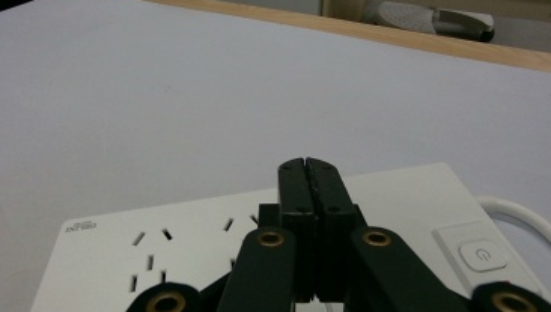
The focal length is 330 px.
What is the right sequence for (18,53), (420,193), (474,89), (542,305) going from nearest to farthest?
(542,305), (420,193), (474,89), (18,53)

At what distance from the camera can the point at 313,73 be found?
0.314 m

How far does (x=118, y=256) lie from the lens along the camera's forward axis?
0.149 metres

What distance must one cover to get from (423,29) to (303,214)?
5.741ft

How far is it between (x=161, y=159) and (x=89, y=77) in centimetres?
16.0

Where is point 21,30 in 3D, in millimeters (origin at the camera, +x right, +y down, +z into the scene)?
(-331, -163, 429)

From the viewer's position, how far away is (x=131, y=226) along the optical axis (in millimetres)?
161

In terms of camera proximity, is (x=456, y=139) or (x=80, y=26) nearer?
(x=456, y=139)

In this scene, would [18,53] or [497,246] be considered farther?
[18,53]

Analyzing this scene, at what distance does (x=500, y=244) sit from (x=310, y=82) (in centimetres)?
20.2

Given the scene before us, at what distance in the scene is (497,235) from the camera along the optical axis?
0.486ft

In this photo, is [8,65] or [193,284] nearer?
[193,284]

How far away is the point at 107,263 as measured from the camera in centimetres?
14.7

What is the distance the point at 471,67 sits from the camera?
1.020 feet

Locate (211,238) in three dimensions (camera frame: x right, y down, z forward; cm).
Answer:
(-3.0, 3.9, 15.5)

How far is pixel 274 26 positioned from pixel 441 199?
30.9cm

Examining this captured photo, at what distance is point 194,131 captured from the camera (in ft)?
0.832

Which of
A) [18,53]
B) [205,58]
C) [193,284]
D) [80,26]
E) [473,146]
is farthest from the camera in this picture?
[80,26]

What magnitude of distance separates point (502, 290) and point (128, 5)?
55.7 centimetres

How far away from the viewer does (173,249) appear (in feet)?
0.496

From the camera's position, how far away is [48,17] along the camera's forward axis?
1.525 ft

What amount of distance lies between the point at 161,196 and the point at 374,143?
0.150 metres

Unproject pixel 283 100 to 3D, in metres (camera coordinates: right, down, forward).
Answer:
(0.007, -0.047, 0.281)
